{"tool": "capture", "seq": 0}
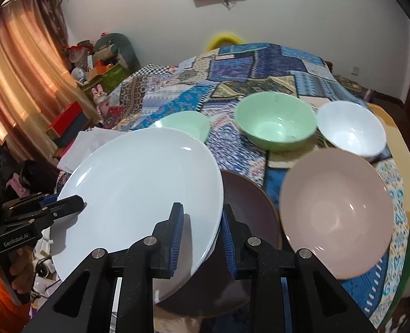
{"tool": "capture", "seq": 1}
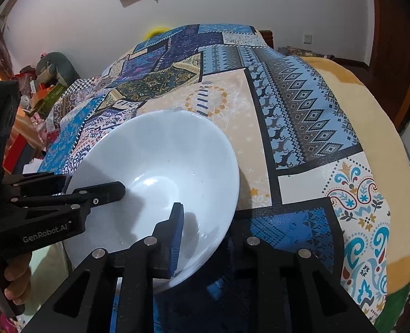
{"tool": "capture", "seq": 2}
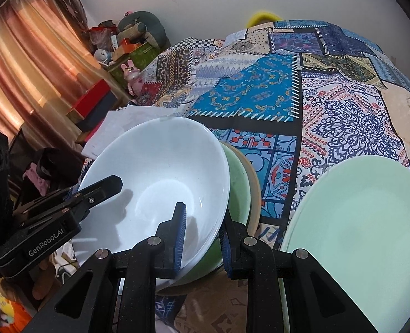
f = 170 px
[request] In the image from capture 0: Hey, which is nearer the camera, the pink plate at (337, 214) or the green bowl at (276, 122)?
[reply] the pink plate
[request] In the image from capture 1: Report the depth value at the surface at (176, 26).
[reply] Around 39.3 inches.
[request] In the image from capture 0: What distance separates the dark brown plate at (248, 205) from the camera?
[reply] Somewhere near 7.8 inches.
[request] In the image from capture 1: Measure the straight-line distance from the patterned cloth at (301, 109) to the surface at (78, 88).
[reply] They're about 40.9 inches apart.
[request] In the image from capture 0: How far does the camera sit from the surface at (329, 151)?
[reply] Maybe 7.0 inches.
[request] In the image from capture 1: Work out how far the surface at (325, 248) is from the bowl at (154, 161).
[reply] My estimate is 6.3 inches.
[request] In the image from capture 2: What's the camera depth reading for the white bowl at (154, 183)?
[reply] About 6.5 inches.
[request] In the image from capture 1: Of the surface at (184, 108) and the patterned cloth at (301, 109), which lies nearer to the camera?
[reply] It looks like the patterned cloth at (301, 109) is nearer.
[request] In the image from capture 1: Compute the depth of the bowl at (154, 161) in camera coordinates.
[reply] I'd say 6.3 inches.
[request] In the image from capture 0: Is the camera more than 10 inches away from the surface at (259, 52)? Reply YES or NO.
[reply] YES
